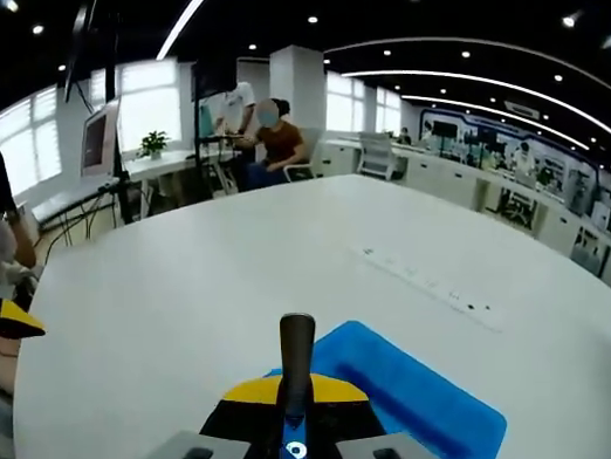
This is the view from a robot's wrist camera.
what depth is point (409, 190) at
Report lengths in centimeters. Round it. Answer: The depth is 86 centimeters.
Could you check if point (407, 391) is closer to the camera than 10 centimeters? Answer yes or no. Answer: no
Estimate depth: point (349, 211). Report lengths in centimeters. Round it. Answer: 61 centimeters, roughly.
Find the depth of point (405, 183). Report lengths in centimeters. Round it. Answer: Roughly 249 centimeters.
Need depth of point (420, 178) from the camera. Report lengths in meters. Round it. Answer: That's 2.33 meters.
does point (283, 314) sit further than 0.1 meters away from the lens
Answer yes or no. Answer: yes
